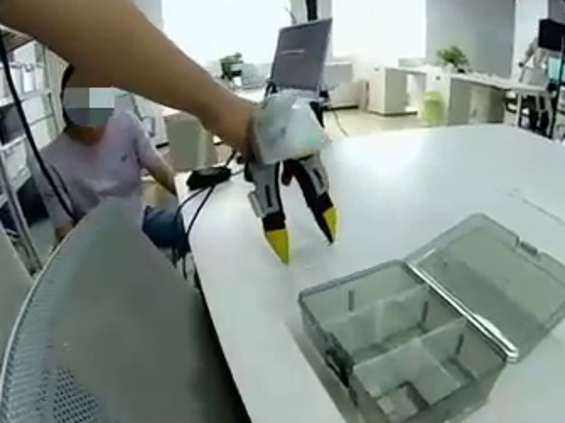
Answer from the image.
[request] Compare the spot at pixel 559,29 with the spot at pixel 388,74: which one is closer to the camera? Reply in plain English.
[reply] The spot at pixel 559,29, by the look of it.
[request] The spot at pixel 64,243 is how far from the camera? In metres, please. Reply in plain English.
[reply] About 0.266m from the camera.
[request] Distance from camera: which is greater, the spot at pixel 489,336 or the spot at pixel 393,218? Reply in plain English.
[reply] The spot at pixel 393,218 is the more distant one.
